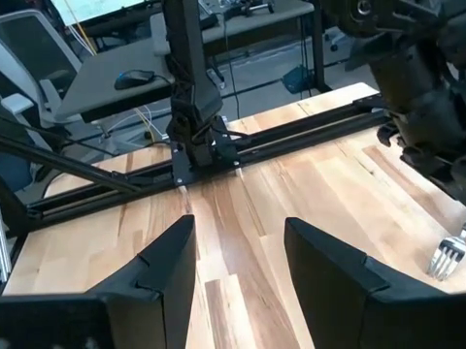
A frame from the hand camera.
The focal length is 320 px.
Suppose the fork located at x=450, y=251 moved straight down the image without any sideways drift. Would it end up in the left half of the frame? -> No
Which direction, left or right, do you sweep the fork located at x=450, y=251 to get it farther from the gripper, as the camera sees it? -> Right
